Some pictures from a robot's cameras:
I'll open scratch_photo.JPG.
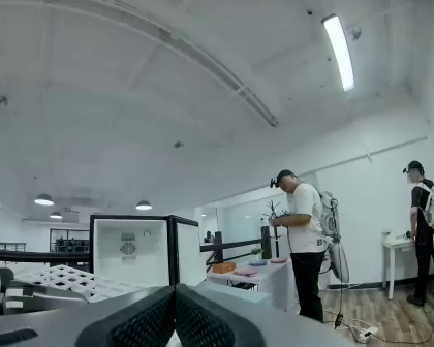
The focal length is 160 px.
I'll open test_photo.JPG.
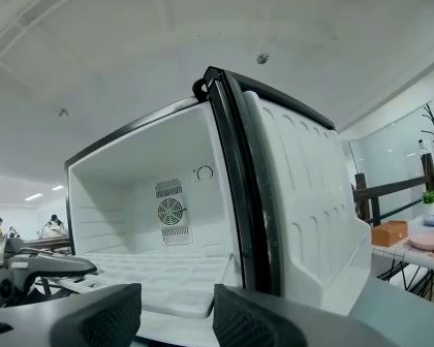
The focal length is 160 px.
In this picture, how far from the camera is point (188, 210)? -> 0.42 metres.
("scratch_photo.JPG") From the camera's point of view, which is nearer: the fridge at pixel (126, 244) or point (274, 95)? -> The fridge at pixel (126, 244).
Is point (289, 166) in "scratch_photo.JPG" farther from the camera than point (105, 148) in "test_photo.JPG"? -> Yes.
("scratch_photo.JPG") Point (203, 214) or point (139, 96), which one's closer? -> Point (139, 96).
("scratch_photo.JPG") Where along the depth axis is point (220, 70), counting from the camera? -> 2.34 metres.
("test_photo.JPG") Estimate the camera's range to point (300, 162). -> 0.24 metres.
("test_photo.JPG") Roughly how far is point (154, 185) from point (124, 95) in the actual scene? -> 3.01 metres.
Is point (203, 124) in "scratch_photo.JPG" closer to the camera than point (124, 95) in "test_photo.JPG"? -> No.
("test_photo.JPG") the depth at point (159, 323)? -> 0.22 metres.
